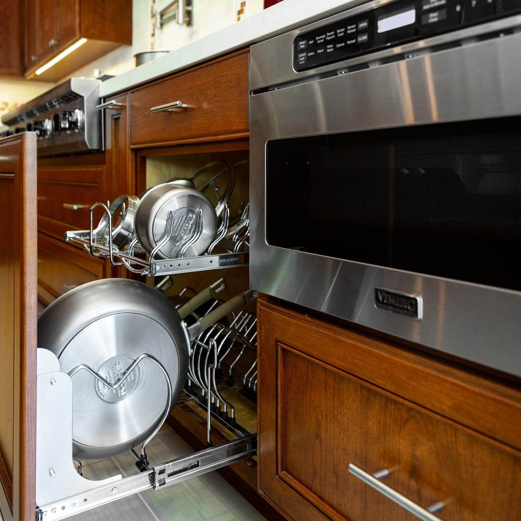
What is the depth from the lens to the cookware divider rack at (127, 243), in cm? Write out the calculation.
Edge pixels: (96, 203), (245, 265)
Actual size across the line of sight ≈ 31.3 cm
Apparent size = √((245 − 96)² + (265 − 203)²) = 161 px
Focal length ≈ 540 px
Depth = focal length × actual size ÷ apparent size = 540 × 31.3 ÷ 161 = 105.0 cm
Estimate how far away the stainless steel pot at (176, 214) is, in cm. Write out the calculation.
Edge pixels: (134, 220), (217, 220)
Actual size across the line of sight ≈ 16.5 cm
Apparent size = 217 − 134 = 83 px
Depth = focal length × actual size ÷ apparent size = 540 × 16.5 ÷ 83 = 107.3 cm
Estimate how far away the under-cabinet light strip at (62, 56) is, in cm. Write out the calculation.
Edge pixels: (35, 74), (86, 38)
Actual size across the line of sight ≈ 39.3 cm
Apparent size = √((86 − 35)² + (74 − 38)²) = 62 px
Depth = focal length × actual size ÷ apparent size = 540 × 39.3 ÷ 62 = 342.3 cm
